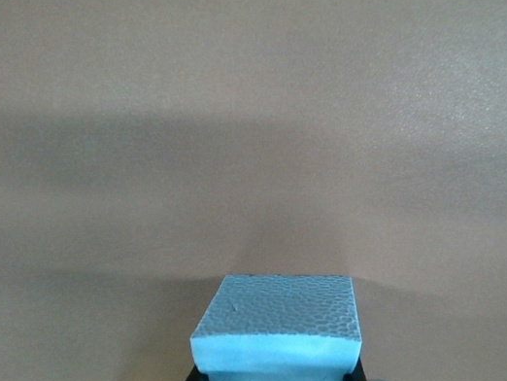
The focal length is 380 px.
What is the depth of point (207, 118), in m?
0.163
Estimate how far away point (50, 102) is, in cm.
16.4
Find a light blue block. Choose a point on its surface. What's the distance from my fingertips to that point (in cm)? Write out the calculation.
Where the fingertips would meet: pixel (280, 361), depth ≈ 16.4 cm
Light blue block: pixel (276, 341), depth ≈ 12.3 cm
Forward = object depth - fingertip depth = 12.3 - 16.4 = -4.1 cm
Right of the fingertips ≈ 0.1 cm
Down from the fingertips ≈ -2.1 cm
Distance = √(forward² + right² + down²) = √((-4.1)² + 0.1² + (-2.1)²) = 4.6 cm
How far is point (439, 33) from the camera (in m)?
0.152
